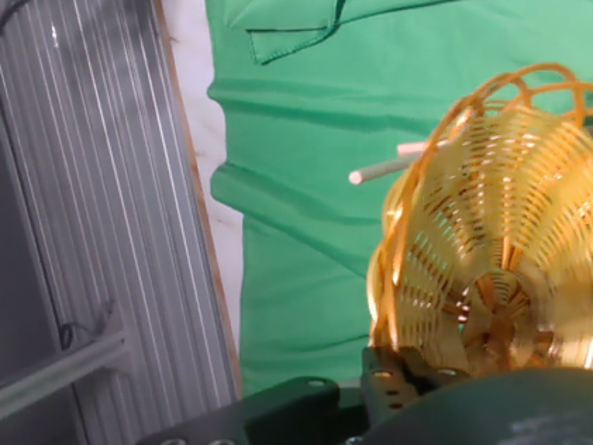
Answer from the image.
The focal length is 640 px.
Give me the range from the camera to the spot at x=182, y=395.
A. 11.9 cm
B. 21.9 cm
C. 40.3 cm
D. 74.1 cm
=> D
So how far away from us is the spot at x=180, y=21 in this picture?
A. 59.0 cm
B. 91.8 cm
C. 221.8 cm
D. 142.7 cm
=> A
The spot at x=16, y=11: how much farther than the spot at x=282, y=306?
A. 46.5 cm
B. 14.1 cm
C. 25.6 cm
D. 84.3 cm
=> B
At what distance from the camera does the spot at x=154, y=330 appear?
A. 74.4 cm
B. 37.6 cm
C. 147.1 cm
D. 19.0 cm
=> A
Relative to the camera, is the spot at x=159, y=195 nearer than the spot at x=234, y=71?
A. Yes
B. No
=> B
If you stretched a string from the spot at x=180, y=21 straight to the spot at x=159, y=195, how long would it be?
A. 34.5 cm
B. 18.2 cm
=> B
